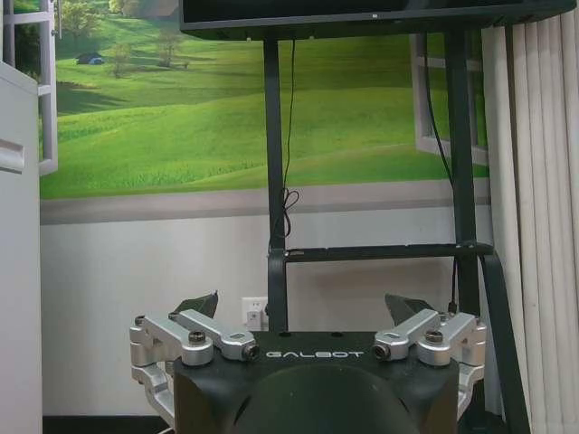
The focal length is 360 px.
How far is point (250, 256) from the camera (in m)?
1.124
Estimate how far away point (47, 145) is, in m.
1.182
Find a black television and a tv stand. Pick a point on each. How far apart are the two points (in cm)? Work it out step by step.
Black television: at (236, 20), depth ≈ 87.3 cm
Tv stand: at (469, 252), depth ≈ 79.5 cm
Difference across the image ≈ 78.3 cm
Depth difference = 87.3 − 79.5 = 7.8 cm
Total distance = √(difference across the image² + depth difference²) = √(78.3² + 7.8²) = 78.7 cm
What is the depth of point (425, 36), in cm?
109.5
